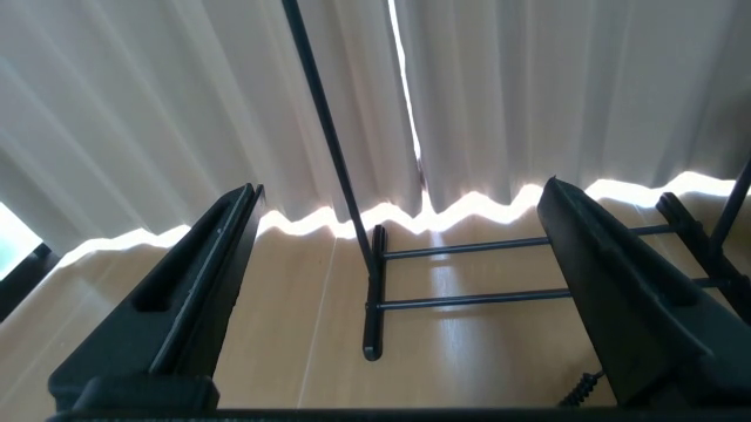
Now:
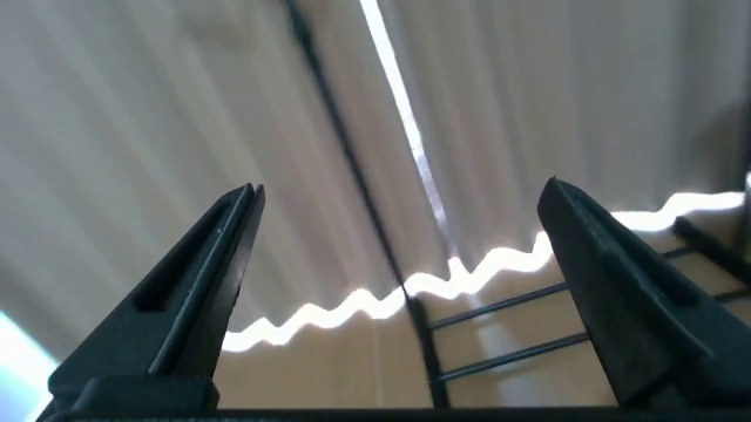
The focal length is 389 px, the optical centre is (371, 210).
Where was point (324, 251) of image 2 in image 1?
[296, 160]
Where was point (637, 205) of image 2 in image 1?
[635, 179]
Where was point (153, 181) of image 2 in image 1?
[120, 52]
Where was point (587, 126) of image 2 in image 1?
[600, 74]
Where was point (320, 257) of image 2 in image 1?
[292, 166]
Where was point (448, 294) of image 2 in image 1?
[414, 229]
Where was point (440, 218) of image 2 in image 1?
[418, 153]
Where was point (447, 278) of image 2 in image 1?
[415, 213]
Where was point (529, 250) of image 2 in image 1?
[507, 203]
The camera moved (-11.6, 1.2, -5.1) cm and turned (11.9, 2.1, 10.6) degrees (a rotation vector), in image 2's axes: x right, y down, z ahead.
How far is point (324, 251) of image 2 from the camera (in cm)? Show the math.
Match in image 1: (296, 160)
Lens distortion: small
Without the rotation = (296, 160) rotated by (-11.9, -2.1, -10.6) degrees = (281, 257)
Parallax in x = 281 - 324 = -43 px
Pixels from centre = 281 - 371 = -90 px
Depth = (focal length * move right - pixels from centre * move ahead) / parallax = (389 * (-11.6) - (-90) * (-5.1)) / (-43) = (-4512.4 - 459) / (-43) = -4971.4 / (-43) = 115.6 cm
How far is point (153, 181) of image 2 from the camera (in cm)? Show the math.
Match in image 1: (120, 52)
Lens distortion: small
Without the rotation = (120, 52) rotated by (-11.9, -2.1, -10.6) degrees = (95, 185)
Parallax in x = 95 - 153 = -58 px
Pixels from centre = 95 - 371 = -276 px
Depth = (focal length * move right - pixels from centre * move ahead) / parallax = (389 * (-11.6) - (-276) * (-5.1)) / (-58) = (-4512.4 - 1407.6) / (-58) = -5920 / (-58) = 102.1 cm
